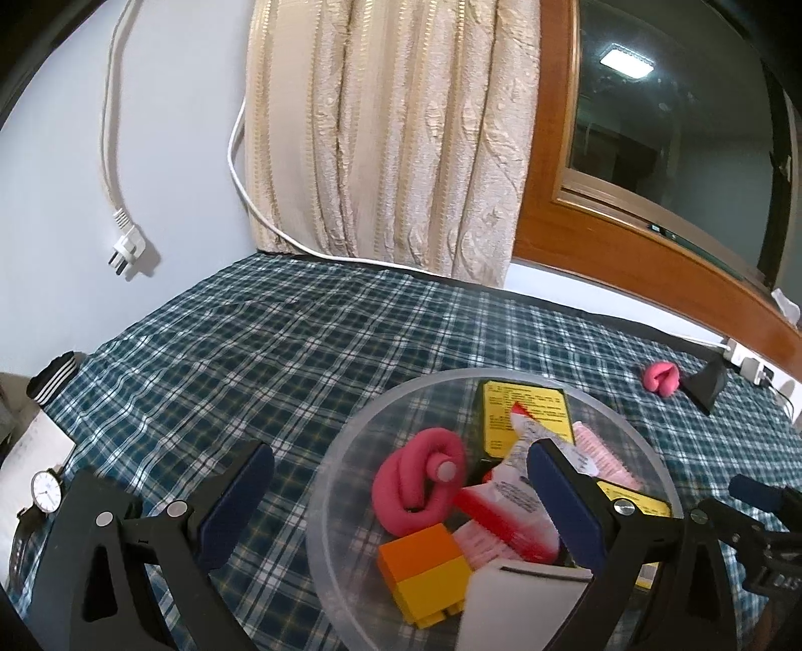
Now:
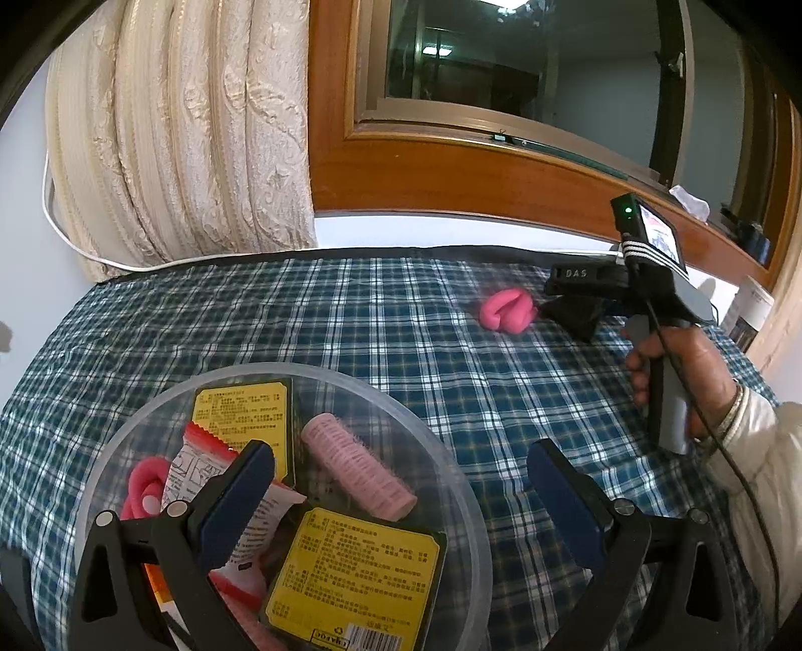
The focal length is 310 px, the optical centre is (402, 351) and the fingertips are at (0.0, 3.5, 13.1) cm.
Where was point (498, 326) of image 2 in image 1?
[656, 388]
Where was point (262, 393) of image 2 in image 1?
[546, 395]
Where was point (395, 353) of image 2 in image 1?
[594, 392]
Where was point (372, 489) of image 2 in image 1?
[620, 477]
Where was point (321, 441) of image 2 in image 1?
[582, 440]
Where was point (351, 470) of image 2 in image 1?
[606, 462]
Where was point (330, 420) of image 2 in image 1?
[586, 427]
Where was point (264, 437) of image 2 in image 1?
[553, 428]
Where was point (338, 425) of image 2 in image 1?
[590, 431]
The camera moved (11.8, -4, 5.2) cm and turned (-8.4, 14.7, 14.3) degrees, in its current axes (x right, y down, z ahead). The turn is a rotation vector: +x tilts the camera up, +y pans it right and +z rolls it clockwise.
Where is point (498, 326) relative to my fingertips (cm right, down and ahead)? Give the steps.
In image 1: (656, 388)
Lens distortion: too large to triangulate
Estimated depth ≈ 26.3 cm
Right of the camera ≈ 8.4 cm
Down from the camera ≈ -2.3 cm
From the fingertips = (right, down, depth) - fingertips = (8.4, -2.3, 26.3) - (0.0, 3.5, 13.1) = (8.4, -5.8, 13.2) cm
Is that point where the fingertips would close? no
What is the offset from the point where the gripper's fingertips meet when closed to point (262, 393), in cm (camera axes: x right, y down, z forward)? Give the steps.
In image 1: (546, 395)
Lens distortion: too large to triangulate
Estimated depth ≈ 15.1 cm
Right of the camera ≈ -7.4 cm
Down from the camera ≈ 2.2 cm
From the fingertips = (right, down, depth) - fingertips = (-7.4, 2.2, 15.1) - (0.0, 3.5, 13.1) = (-7.4, -1.3, 2.0) cm
Is that point where the fingertips would close? no
